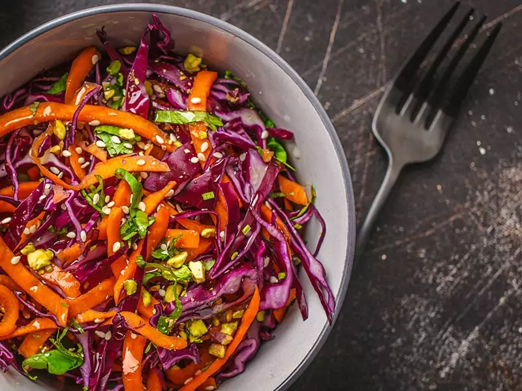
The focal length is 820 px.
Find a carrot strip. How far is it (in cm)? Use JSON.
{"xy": [151, 246], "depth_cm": 27.7}
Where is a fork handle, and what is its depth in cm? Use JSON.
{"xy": [376, 209], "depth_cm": 32.9}
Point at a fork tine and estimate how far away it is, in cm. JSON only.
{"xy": [470, 75], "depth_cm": 33.1}
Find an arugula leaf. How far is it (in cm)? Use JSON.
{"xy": [188, 118], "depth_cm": 28.5}
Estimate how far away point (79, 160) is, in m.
0.283
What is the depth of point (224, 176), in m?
0.287
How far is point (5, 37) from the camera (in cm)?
32.3
